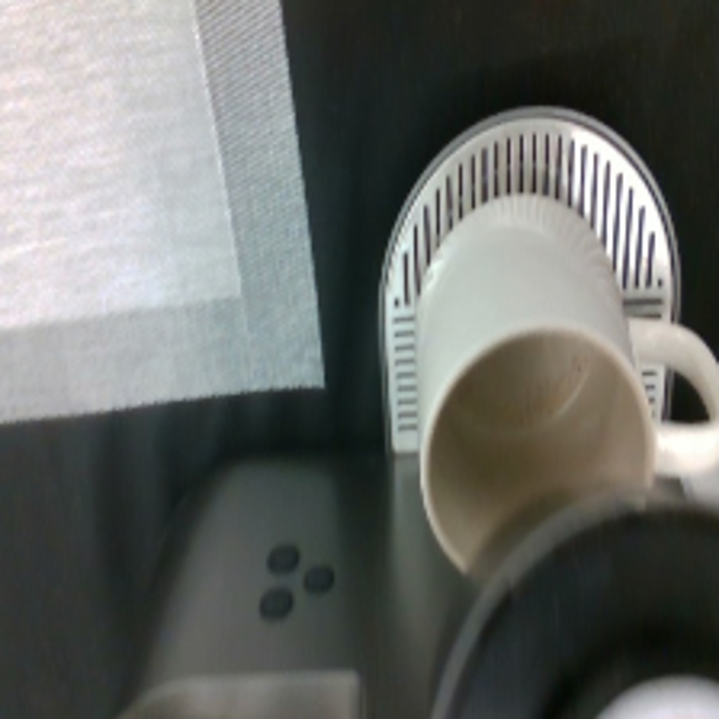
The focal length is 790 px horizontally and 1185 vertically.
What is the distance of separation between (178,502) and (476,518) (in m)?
0.203

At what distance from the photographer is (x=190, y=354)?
1.471ft

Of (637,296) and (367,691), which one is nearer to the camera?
(367,691)

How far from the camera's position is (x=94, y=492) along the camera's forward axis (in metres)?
0.485

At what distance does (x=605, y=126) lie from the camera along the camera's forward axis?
36.6 centimetres

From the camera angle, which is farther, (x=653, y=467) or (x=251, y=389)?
(x=251, y=389)

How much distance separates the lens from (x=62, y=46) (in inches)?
15.46

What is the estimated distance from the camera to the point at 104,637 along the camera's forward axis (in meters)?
0.523

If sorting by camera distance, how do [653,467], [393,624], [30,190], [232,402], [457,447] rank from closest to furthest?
[653,467] < [393,624] < [457,447] < [30,190] < [232,402]

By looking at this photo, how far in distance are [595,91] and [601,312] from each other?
9.4 centimetres

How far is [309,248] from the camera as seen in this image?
42.0 centimetres

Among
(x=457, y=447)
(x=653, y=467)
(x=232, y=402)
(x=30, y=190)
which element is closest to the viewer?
(x=653, y=467)

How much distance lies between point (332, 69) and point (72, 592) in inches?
11.38

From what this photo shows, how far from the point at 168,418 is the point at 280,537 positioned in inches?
3.98

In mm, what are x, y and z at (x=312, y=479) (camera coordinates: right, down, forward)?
(-32, 44, 431)

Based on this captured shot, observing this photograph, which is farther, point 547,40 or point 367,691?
point 547,40

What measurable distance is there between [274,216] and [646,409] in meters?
0.200

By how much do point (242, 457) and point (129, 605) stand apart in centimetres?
12.0

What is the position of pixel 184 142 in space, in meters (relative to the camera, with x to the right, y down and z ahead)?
(-0.096, -0.074, 0.406)

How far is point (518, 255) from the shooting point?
1.136ft

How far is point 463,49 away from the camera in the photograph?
380 mm

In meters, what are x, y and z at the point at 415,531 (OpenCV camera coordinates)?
(0.022, 0.057, 0.396)

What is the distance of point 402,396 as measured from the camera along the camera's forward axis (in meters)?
0.424
